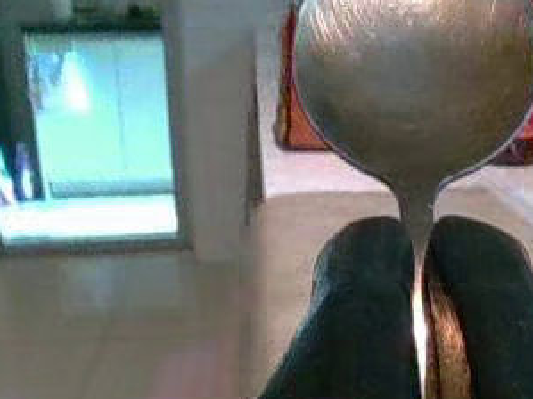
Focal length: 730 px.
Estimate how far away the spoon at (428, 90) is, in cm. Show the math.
Actual size ~ 4.3 cm
Opposite edges: (301, 12), (509, 140)
Size in pixels = sqrt((509 - 301)**2 + (140 - 12)**2) = 244 px
Distance = focal length * actual size / size in pixels = 730 * 4.3 / 244 = 12.9 cm
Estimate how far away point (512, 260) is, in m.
0.089
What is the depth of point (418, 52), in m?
0.123
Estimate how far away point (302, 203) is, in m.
0.487
